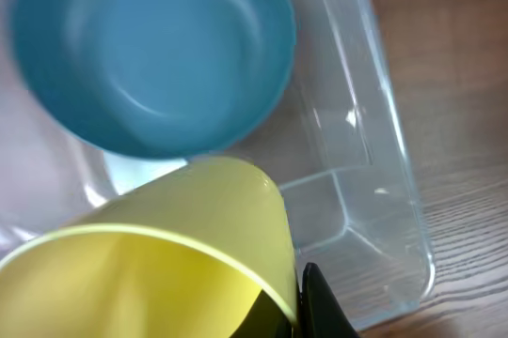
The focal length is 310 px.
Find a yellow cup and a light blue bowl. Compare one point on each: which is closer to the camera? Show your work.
Yellow cup: at (158, 270), depth ~ 12.8 cm
Light blue bowl: at (158, 74), depth ~ 27.7 cm
Depths: 12.8 < 27.7
Closer: yellow cup
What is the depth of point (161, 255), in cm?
13.3
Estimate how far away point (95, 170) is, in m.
0.292
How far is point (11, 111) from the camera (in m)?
0.278
